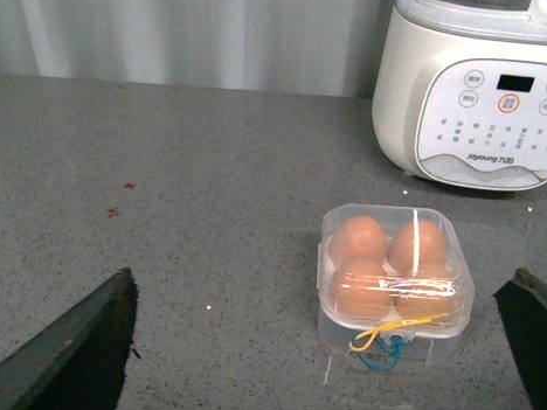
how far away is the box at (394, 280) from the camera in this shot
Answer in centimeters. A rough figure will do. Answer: 29 centimeters.
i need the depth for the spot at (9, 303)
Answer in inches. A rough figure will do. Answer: 13 inches.
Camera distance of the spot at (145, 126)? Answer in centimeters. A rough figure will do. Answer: 61 centimeters.
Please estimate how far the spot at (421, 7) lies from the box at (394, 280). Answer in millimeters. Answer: 280 millimeters.
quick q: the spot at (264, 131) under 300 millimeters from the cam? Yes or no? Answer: No.
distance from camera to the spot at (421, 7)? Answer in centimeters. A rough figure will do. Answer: 43 centimeters.
